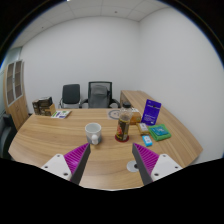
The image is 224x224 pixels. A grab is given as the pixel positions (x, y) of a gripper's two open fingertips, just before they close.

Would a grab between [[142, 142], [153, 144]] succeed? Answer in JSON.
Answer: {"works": true}

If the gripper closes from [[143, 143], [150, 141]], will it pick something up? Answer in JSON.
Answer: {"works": true}

